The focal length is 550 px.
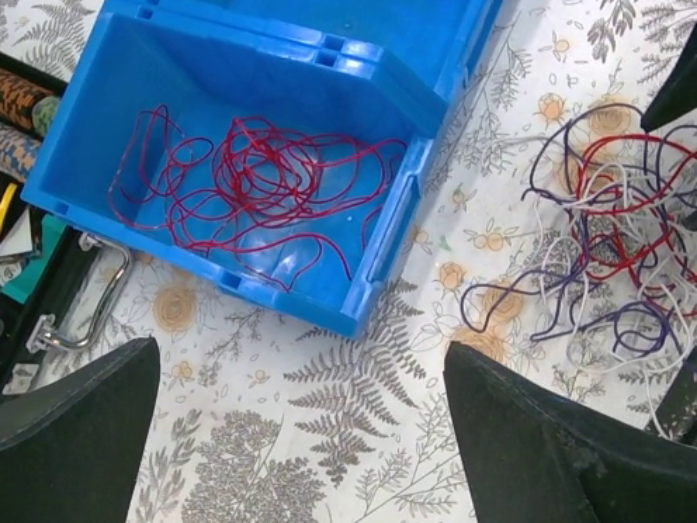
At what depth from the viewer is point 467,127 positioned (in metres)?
0.420

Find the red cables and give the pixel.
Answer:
(255, 191)

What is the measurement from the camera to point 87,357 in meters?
0.451

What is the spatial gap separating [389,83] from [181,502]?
339 millimetres

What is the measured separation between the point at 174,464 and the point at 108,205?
210 millimetres

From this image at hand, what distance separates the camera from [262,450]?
1.333 ft

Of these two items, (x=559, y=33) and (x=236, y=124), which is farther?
(x=236, y=124)

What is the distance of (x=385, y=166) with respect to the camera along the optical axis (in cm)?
42.3

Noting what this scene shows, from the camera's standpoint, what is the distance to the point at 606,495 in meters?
0.071

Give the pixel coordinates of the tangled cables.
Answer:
(627, 262)

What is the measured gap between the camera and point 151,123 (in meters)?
0.434

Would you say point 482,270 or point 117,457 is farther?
point 482,270

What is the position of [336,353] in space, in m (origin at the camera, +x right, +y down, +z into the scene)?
(-0.009, 0.069, 0.408)

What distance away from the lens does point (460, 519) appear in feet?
1.216

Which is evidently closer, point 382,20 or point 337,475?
point 337,475

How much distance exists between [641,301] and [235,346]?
11.35 inches

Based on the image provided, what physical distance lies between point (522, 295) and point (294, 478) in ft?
0.688

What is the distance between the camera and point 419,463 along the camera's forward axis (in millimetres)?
382

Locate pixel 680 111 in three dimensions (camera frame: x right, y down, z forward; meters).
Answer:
(0.167, -0.075, 0.292)
